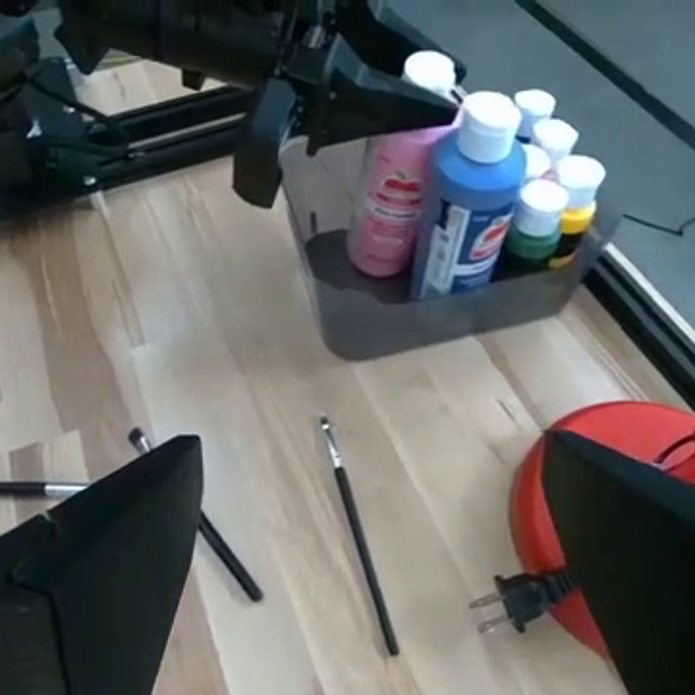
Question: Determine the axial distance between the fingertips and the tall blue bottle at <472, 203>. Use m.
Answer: 0.244 metres

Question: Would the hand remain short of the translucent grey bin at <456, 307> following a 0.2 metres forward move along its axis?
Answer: yes

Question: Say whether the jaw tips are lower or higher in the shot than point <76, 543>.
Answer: higher

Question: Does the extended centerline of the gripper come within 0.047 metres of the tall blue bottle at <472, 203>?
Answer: no

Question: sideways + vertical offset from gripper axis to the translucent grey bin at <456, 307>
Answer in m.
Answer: 0.072 metres to the right / 0.060 metres down

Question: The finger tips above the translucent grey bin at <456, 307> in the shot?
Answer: no

